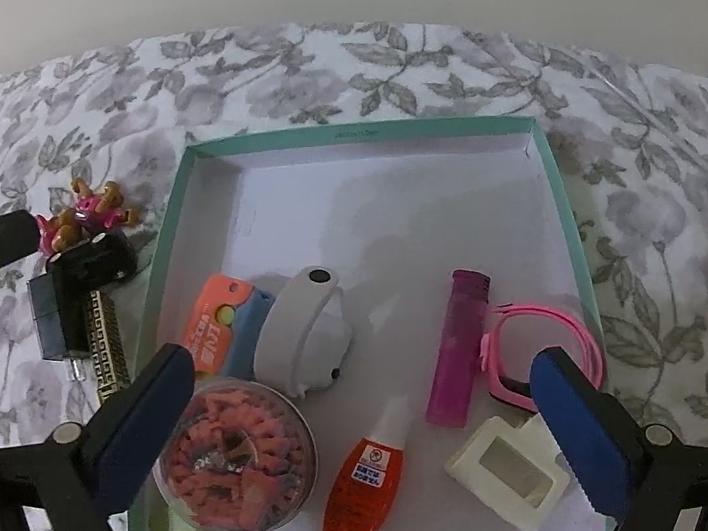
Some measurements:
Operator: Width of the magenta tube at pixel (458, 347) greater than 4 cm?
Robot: nope
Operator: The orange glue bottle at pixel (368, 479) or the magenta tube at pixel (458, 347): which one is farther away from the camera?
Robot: the magenta tube
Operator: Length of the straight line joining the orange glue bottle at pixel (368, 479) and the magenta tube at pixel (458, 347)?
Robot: 8 cm
